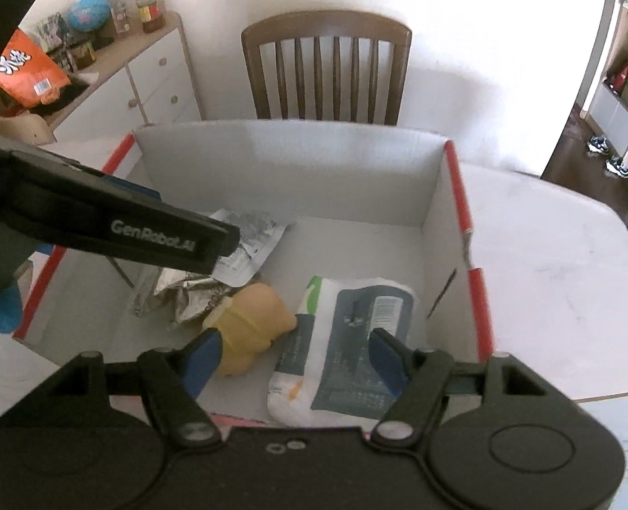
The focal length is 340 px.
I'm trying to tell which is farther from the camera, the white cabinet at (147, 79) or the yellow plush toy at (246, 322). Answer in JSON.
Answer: {"estimate": "white cabinet"}
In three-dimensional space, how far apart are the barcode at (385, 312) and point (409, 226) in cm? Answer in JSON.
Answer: {"estimate_cm": 13.4}
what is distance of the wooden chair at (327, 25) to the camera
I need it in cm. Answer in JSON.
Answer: {"estimate_cm": 73.5}
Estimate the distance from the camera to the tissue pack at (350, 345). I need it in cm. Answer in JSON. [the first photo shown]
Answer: {"estimate_cm": 21.4}
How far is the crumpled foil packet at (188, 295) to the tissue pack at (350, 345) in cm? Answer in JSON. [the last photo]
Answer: {"estimate_cm": 12.4}
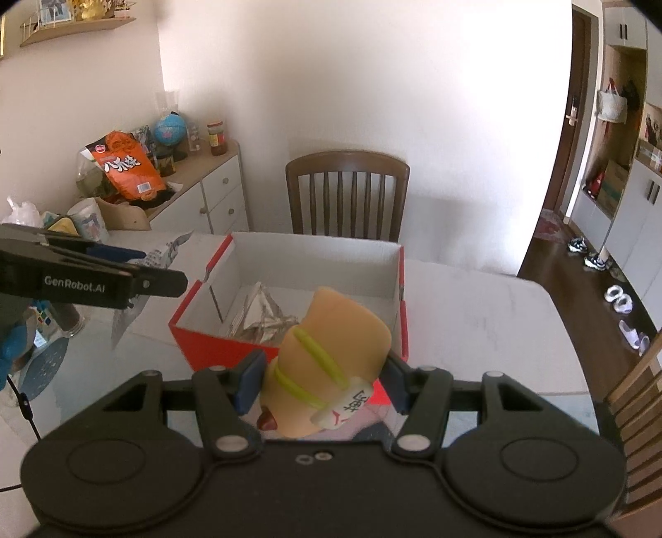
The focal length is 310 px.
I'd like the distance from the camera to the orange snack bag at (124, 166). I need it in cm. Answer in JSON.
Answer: {"estimate_cm": 64.2}
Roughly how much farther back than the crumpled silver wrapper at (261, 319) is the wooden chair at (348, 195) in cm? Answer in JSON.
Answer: {"estimate_cm": 73.3}
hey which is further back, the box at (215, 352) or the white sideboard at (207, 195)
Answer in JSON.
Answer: {"estimate": "white sideboard"}
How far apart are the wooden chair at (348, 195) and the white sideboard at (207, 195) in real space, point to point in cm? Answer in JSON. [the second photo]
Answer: {"estimate_cm": 53.1}
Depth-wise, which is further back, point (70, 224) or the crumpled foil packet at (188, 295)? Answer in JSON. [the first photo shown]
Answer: {"estimate": "crumpled foil packet at (188, 295)"}
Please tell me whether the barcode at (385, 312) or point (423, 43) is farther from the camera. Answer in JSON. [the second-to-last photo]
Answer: {"estimate": "point (423, 43)"}
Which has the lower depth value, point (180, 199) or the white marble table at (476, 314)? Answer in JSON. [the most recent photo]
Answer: {"estimate": "white marble table at (476, 314)"}
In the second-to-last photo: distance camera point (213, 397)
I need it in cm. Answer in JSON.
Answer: {"estimate_cm": 22.8}
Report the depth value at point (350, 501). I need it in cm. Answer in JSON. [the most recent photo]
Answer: {"estimate_cm": 4.1}
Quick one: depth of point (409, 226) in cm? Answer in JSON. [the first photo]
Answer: {"estimate_cm": 31.7}
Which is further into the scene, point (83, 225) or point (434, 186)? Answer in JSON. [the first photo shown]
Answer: {"estimate": "point (434, 186)"}
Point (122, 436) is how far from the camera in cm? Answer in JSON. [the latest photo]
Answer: {"estimate_cm": 5.0}
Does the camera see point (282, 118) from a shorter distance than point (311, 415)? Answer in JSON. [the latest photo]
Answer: {"estimate": false}
